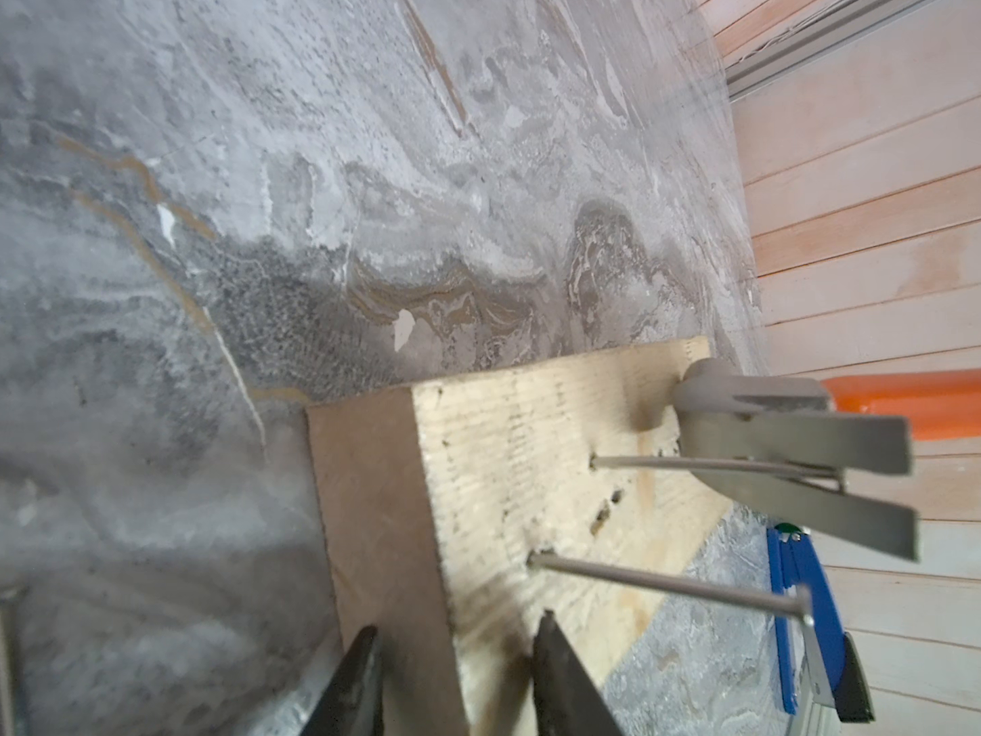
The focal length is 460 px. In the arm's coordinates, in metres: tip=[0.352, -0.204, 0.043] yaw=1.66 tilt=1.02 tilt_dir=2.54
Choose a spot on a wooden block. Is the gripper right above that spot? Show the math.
Wooden block: pixel (458, 480)
Spot straight below the gripper: (458, 638)
Offset right in the image ≈ -0.012 m
Offset up in the image ≈ 0.029 m
Image right, in the arm's axes = (cos(yaw), sin(yaw)) = (cos(1.66), sin(1.66)) = (-0.089, 0.996)
Image up, in the arm's axes = (-sin(yaw), cos(yaw)) = (-0.996, -0.089)
Move = offset right × image right + offset up × image up = -0.012 × (-0.089, 0.996) + 0.029 × (-0.996, -0.089) = (-0.028, -0.015) m
New position = tip + move = (0.352, -0.204) + (-0.028, -0.015) = (0.324, -0.219) m
Length of the move = √((-0.028)² + (-0.015)²) = 0.032 m
Lined up (within 0.02 m)? 0.032 ≥ 0.02, so no
